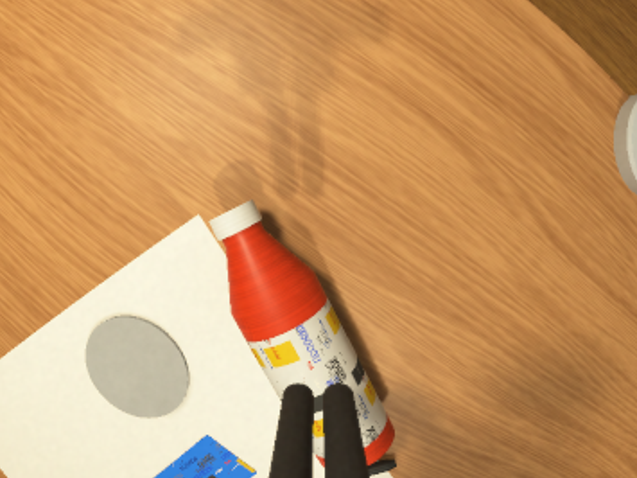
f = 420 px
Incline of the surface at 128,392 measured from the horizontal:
0°
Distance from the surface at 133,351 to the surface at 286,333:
5 in
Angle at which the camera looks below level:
81°
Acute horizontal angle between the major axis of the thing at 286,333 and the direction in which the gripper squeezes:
64°
